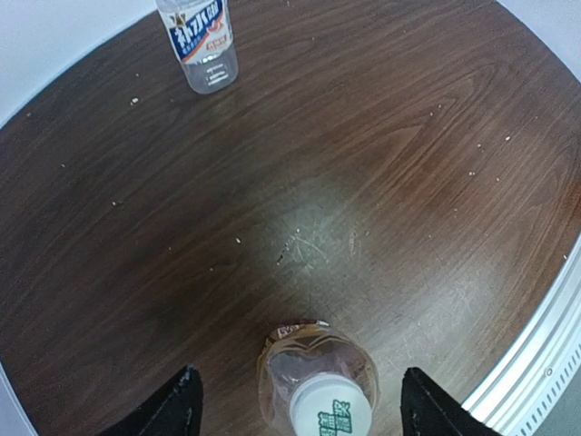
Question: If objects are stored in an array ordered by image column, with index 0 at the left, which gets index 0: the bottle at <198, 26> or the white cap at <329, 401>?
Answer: the bottle

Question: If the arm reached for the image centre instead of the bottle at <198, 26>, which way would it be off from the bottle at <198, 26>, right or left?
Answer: right

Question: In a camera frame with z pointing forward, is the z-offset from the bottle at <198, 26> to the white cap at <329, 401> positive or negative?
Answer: negative

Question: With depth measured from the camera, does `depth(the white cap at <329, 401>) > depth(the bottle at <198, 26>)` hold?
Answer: no

